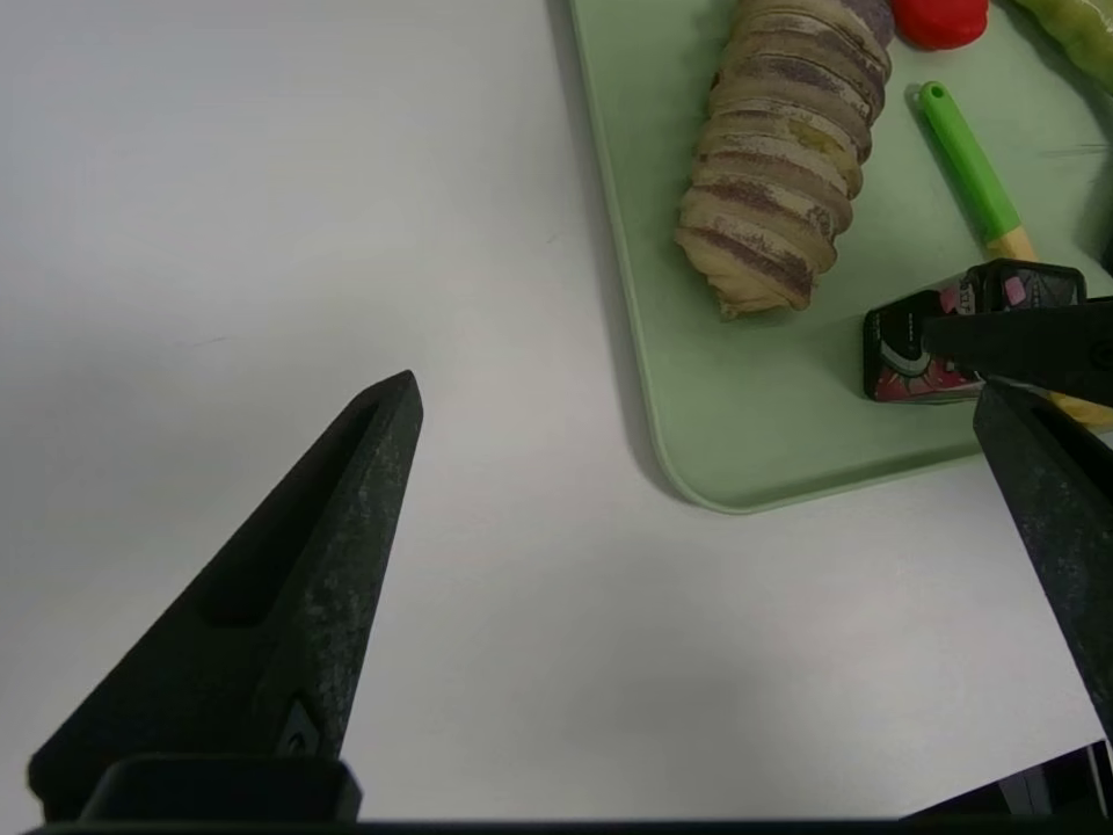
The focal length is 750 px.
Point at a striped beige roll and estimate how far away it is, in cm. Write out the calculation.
Location: (784, 174)
Edges: (700, 129), (862, 172)
Span in the image = sqrt((862 - 700)^2 + (172 - 129)^2) = 168 px
True span ≈ 6.4 cm
Depth = focal length * true span / span in the image = 750 * 6.4 / 168 = 28.6 cm
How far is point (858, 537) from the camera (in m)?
0.316
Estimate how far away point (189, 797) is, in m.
0.058
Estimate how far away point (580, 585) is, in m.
0.281
